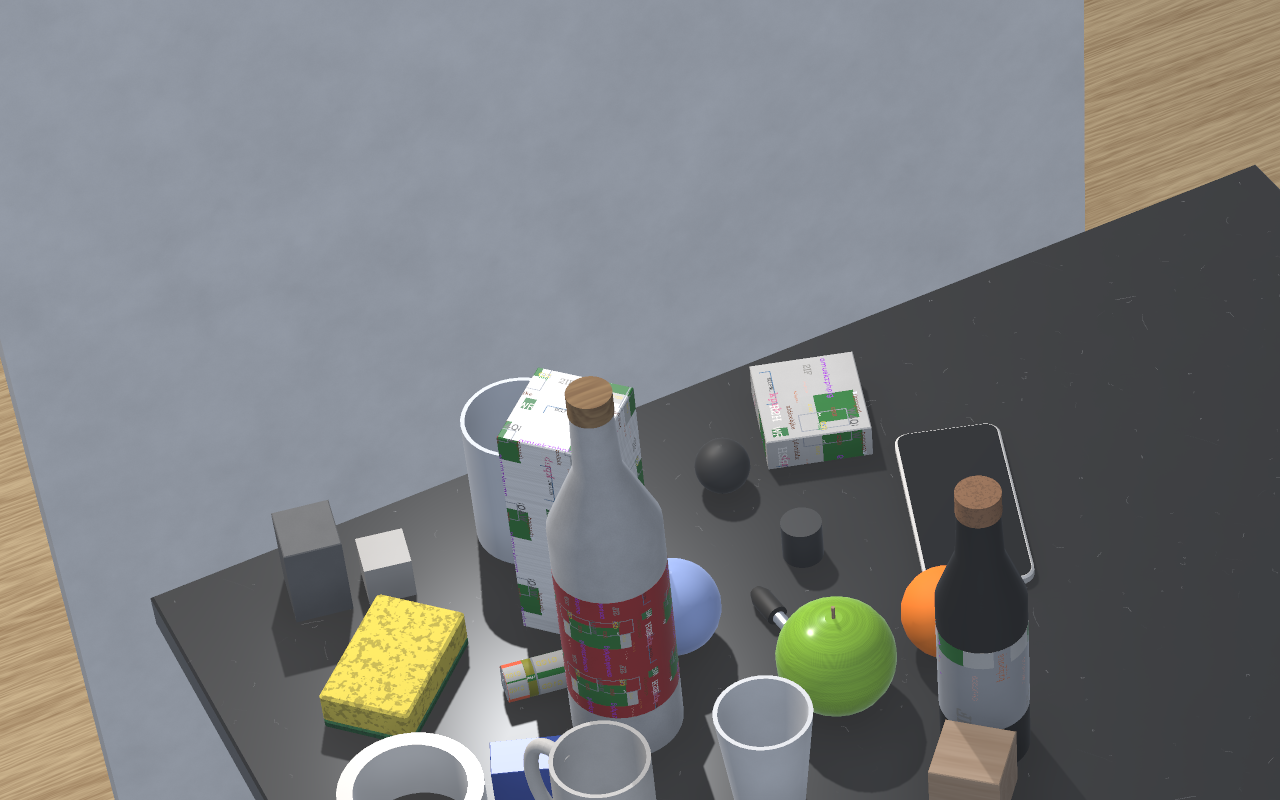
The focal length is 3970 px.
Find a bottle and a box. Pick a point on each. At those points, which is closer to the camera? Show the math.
Bottle: pixel (612, 580), depth ≈ 254.3 cm
Box: pixel (811, 410), depth ≈ 285.1 cm
Compare the depths: 254.3 < 285.1
Closer: bottle
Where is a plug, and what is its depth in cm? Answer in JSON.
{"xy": [769, 606], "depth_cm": 273.1}
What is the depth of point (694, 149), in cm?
316.7
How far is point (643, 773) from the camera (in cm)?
249.8
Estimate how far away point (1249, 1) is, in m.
4.292
